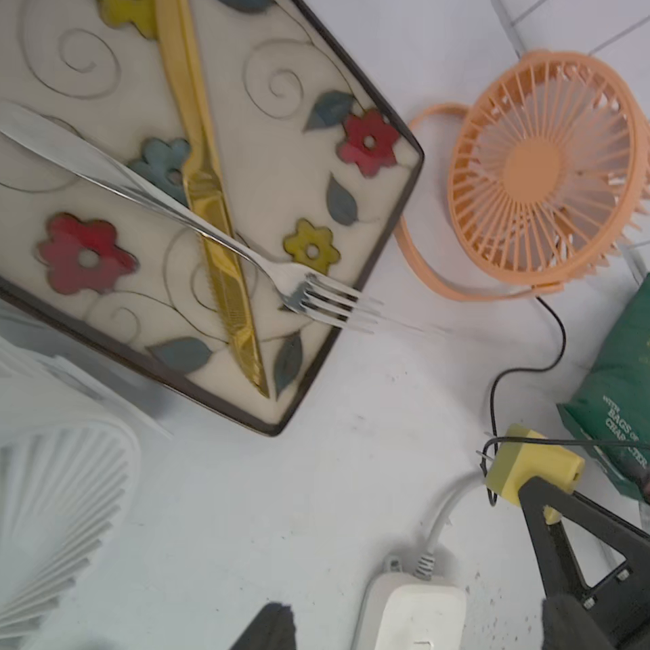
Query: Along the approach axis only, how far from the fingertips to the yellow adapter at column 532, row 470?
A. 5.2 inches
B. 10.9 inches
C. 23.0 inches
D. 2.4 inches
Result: A
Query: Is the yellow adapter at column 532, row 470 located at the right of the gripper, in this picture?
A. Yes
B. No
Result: A
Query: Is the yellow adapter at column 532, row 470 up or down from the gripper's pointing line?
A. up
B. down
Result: B
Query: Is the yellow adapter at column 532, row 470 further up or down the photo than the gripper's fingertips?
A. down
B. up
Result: B
